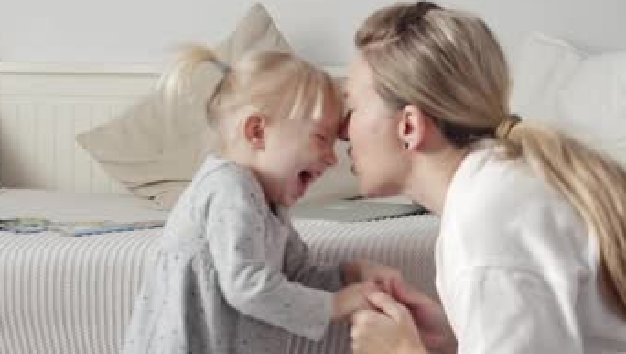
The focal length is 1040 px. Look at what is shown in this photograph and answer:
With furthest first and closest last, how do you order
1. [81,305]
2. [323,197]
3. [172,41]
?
[172,41] > [323,197] > [81,305]

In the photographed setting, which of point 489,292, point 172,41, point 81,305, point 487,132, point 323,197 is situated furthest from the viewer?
point 172,41

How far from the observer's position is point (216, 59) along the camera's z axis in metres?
1.34

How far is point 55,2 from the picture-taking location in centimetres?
252

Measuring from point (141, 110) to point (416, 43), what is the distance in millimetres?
1262

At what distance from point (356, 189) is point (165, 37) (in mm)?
687

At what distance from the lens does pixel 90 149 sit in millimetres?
2242

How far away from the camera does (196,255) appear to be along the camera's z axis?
1.28 meters

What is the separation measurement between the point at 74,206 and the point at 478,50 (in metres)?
1.13

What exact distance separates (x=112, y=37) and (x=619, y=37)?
118cm

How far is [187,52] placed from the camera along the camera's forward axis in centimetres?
133

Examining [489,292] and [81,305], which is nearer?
[489,292]

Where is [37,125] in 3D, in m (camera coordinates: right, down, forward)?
(-0.65, -0.12, 2.52)

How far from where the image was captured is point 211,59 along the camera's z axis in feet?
4.35

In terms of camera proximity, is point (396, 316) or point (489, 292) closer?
point (489, 292)

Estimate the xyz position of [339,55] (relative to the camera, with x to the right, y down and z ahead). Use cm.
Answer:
(6, -28, 244)

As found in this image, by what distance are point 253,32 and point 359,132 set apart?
47.4 inches

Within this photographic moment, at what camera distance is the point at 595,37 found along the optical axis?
7.82 ft

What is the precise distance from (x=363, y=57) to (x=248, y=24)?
1.19m

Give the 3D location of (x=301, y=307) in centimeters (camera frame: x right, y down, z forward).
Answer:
(-1, 16, 124)

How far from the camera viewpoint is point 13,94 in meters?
2.52

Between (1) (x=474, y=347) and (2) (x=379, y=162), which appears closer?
(1) (x=474, y=347)

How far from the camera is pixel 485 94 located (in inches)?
43.5
